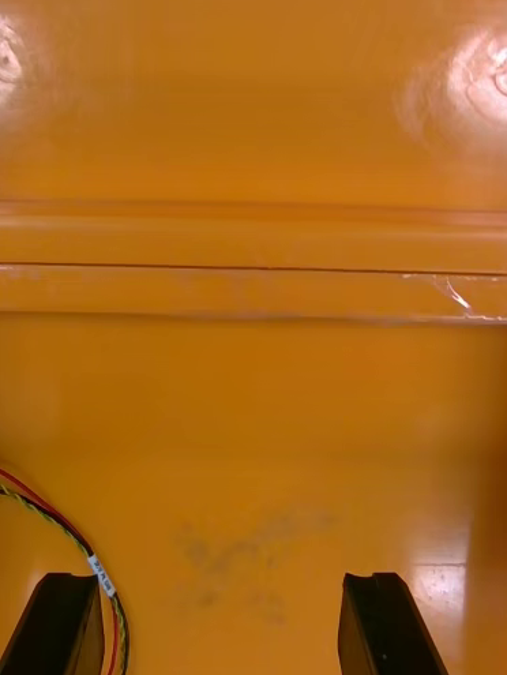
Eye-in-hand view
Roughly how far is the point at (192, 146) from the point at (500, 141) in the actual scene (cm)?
Roughly 13.0cm.

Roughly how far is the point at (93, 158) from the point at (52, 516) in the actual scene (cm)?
Roughly 16.8cm.

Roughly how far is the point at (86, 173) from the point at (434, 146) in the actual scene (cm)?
Roughly 14.7cm.

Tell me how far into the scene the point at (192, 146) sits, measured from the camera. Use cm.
I'd say 22.2cm.

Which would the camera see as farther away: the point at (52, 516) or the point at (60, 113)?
My answer is the point at (52, 516).

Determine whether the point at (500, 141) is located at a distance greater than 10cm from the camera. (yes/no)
yes

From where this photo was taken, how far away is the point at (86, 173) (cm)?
The point at (86, 173) sits about 22.2cm away.

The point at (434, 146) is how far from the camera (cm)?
Maybe 22.9cm.

